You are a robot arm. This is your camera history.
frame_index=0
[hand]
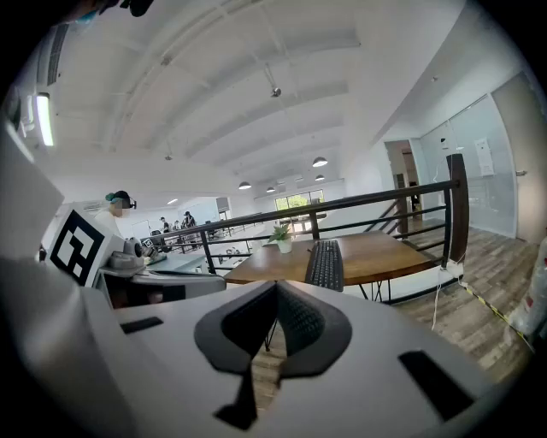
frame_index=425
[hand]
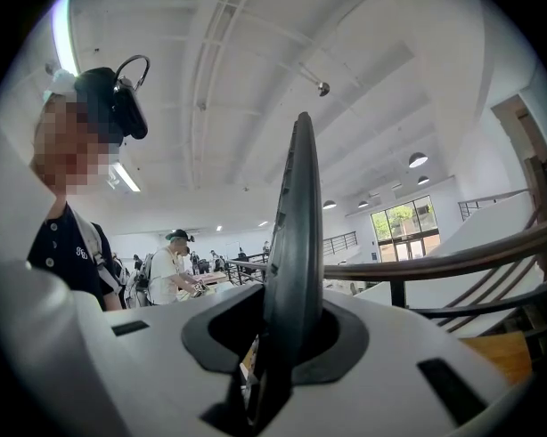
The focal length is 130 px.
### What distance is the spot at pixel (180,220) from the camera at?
3.94 metres

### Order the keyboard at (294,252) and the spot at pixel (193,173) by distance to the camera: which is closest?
the keyboard at (294,252)

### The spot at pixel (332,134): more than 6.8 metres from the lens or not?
no

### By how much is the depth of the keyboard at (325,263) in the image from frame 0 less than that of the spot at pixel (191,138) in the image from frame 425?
1.68 metres

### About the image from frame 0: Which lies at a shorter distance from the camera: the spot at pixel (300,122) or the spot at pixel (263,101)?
the spot at pixel (263,101)

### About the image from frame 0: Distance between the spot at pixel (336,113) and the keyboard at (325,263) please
4.61 metres

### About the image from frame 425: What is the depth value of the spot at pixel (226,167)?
3.54 metres

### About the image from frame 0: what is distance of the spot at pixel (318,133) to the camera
4.08 metres

